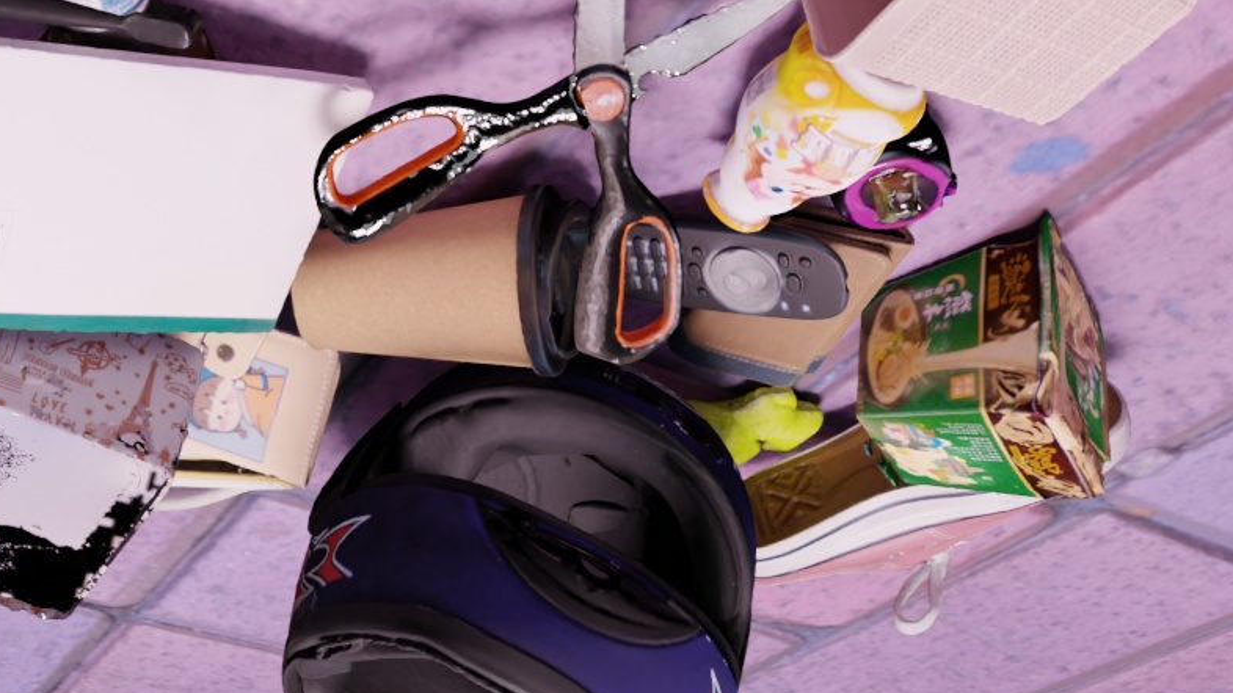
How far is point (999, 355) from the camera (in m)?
0.698
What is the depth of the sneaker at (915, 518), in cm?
84.0
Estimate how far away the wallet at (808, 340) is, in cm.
75.1
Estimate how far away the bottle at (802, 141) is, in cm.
62.6
